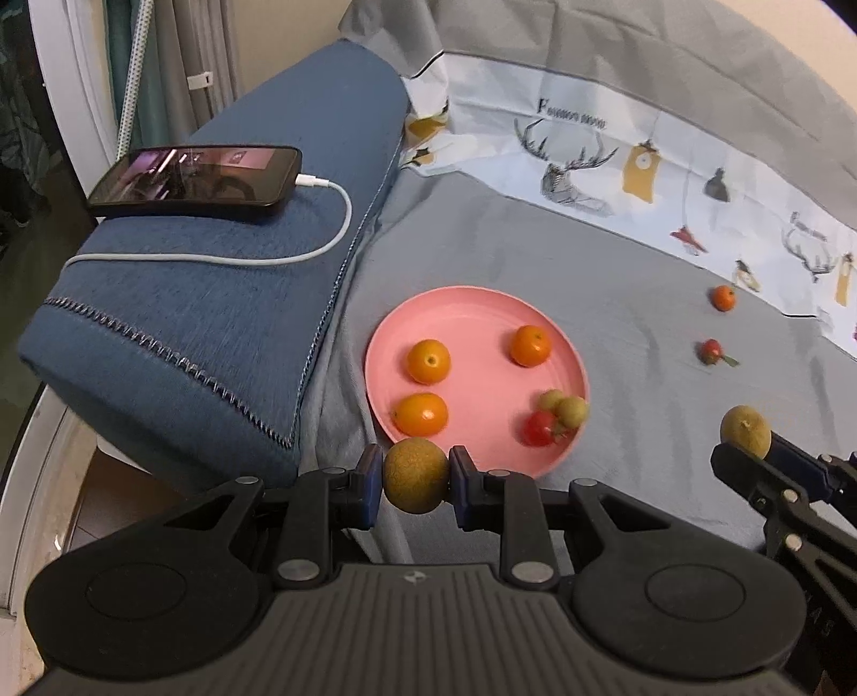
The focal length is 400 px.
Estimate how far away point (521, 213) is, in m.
0.521
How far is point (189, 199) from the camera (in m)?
0.217
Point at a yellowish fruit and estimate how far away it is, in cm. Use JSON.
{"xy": [415, 464], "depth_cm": 12.5}
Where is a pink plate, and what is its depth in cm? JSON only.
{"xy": [489, 395], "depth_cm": 35.2}
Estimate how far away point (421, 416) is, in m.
0.309
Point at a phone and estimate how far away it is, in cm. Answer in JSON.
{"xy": [207, 180], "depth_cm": 22.9}
